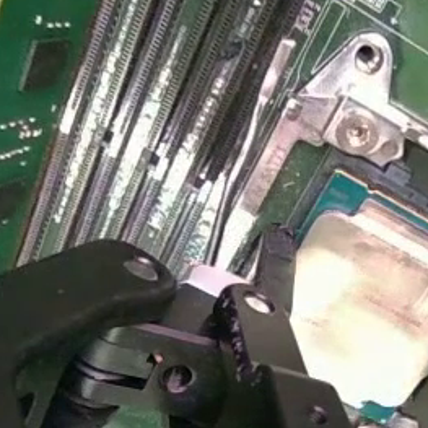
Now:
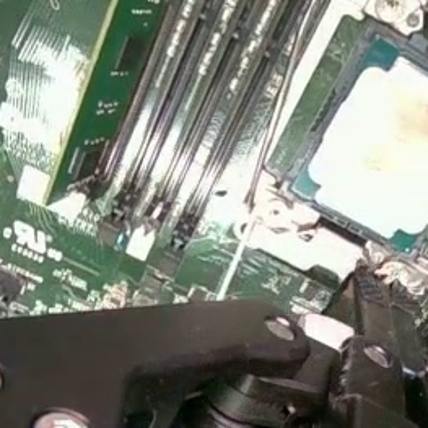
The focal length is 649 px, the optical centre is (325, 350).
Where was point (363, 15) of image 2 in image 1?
[322, 142]
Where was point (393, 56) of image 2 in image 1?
[359, 197]
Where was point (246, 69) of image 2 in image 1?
[170, 204]
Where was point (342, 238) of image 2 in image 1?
hidden
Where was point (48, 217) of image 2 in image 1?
out of view
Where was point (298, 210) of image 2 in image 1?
hidden
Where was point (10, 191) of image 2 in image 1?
out of view
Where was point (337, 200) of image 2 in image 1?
hidden
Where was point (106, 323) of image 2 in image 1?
on the gripper
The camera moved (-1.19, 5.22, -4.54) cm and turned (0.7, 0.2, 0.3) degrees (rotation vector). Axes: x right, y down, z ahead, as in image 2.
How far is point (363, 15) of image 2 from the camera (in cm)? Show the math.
In image 1: (322, 142)
Lens distortion: small
Corrected for the turn = (322, 142) rotated by (-0.7, -0.2, -0.3) degrees = (319, 151)
Parallax in y = 151 − 15 = 136 px
Pixels from centre = 151 − 350 = -199 px
Depth = (focal length × move down − pixels from centre × move ahead) / parallax = (649 × 5.22 − (-199) × (-4.54)) / 136 = (3387.78 − 903.46) / 136 = 2484.32 / 136 = 18.3 cm
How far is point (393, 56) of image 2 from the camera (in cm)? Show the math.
In image 1: (359, 197)
Lens distortion: small
Corrected for the turn = (359, 197) rotated by (-0.7, -0.2, -0.3) degrees = (356, 205)
Parallax in y = 205 − 56 = 149 px
Pixels from centre = 205 − 350 = -145 px
Depth = (focal length × move down − pixels from centre × move ahead) / parallax = (649 × 5.22 − (-145) × (-4.54)) / 149 = (3387.78 − 658.3) / 149 = 2729.48 / 149 = 18.3 cm
